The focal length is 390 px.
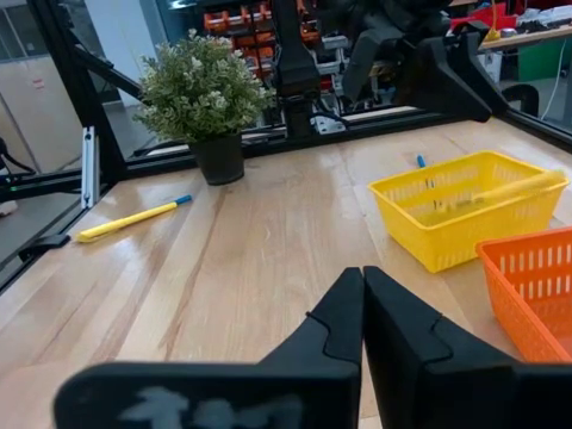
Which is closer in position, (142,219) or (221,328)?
(221,328)

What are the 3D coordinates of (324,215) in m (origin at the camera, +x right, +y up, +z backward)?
(0.049, -0.001, -0.474)

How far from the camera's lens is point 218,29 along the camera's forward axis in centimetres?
231.1

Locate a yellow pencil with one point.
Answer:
[521,188]

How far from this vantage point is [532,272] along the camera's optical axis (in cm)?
26.4

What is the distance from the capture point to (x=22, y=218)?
332.3 centimetres

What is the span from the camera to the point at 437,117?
701mm

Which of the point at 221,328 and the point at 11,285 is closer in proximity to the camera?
the point at 221,328

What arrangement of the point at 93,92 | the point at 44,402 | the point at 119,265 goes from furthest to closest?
the point at 93,92 > the point at 119,265 > the point at 44,402

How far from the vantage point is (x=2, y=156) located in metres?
0.774

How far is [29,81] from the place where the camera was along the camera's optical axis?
3.602 metres

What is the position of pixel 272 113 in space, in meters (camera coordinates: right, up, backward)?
(-0.024, 0.192, -0.738)

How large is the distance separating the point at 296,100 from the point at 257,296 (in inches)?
17.39

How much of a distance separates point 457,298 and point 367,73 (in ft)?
0.630

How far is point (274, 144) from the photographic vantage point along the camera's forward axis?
0.726 m

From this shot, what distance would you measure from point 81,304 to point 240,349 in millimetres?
200

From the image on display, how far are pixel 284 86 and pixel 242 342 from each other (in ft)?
1.559

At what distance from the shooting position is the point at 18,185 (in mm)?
778
